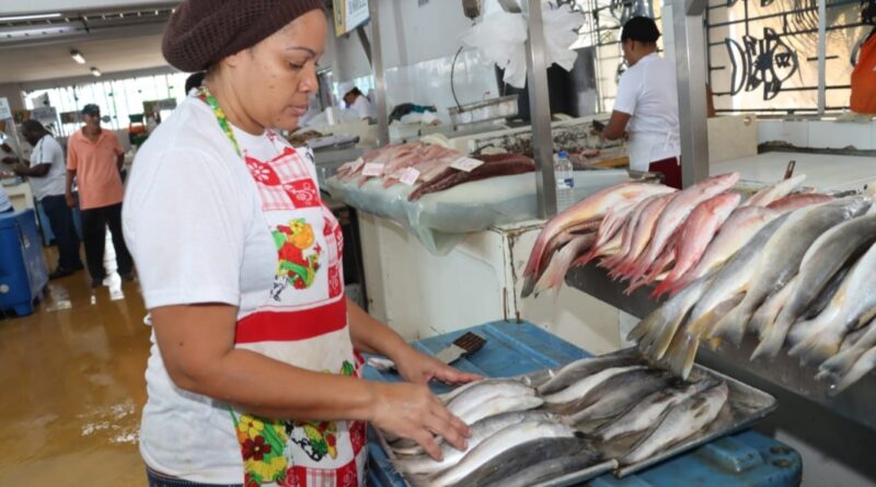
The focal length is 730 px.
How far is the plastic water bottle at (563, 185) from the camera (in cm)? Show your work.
Opposite edges: (562, 150), (566, 209)
Real size ≈ 28.0 cm
Size in pixels = √((566 - 562)² + (209 - 150)²) = 59 px
Depth = focal length × real size / size in pixels = 730 × 28.0 / 59 = 346.4 cm
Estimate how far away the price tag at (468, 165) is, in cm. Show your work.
Opposite edges: (448, 166), (484, 162)
Real size ≈ 17.4 cm
Size in pixels = √((484 - 448)² + (166 - 162)²) = 36 px
Depth = focal length × real size / size in pixels = 730 × 17.4 / 36 = 352.8 cm
